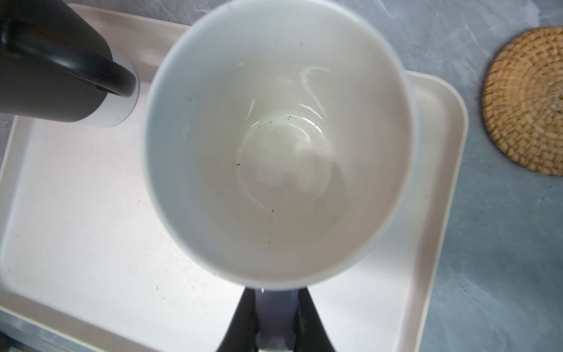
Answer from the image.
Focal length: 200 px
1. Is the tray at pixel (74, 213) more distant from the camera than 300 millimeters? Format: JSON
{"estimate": false}
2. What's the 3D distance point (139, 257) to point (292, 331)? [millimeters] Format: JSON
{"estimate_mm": 176}
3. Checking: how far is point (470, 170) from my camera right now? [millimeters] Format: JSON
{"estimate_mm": 163}
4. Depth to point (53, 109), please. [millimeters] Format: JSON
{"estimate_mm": 128}
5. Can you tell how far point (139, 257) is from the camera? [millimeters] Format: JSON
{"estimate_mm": 179}
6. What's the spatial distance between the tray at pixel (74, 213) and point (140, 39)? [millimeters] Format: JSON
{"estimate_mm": 166}
